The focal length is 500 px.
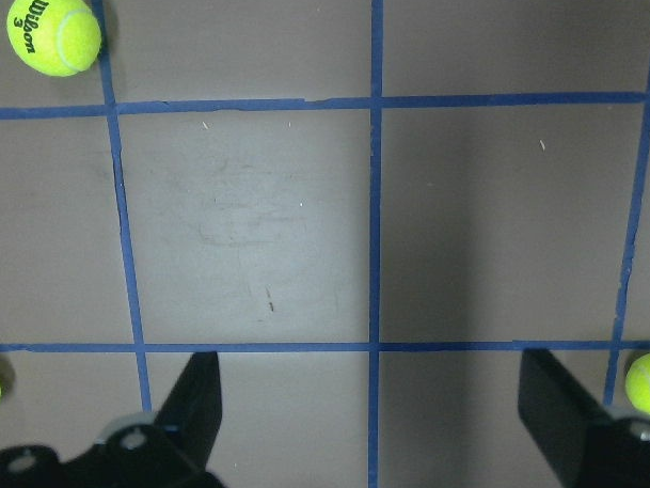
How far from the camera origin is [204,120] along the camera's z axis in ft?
1.476

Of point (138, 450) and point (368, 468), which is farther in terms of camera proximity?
point (368, 468)

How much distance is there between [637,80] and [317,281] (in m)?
0.336

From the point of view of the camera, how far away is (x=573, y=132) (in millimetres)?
440

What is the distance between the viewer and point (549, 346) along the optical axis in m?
0.496

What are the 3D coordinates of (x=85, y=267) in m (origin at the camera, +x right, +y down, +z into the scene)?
(-0.234, 0.023, 0.493)

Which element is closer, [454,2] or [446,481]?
[454,2]

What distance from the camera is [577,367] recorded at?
0.501 m

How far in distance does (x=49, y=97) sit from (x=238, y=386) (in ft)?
1.077

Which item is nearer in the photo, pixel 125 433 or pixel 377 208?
pixel 125 433

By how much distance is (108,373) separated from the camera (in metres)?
0.524

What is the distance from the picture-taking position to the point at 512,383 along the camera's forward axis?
1.669ft

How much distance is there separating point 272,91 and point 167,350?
280 millimetres

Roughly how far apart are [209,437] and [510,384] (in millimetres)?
445

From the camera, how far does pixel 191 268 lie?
19.25 inches

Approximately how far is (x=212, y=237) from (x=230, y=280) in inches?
1.79

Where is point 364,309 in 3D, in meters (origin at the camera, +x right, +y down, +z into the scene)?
(0.039, 0.064, 0.493)

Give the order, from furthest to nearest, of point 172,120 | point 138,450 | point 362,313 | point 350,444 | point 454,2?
point 350,444, point 362,313, point 172,120, point 454,2, point 138,450

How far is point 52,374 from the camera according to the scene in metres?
0.527

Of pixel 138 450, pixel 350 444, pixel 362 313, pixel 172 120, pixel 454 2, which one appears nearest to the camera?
pixel 138 450

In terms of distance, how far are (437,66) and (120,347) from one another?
0.411 meters

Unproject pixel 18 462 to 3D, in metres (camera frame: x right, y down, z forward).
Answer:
(-0.056, 0.040, 0.092)

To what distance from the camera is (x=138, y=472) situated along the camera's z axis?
90mm
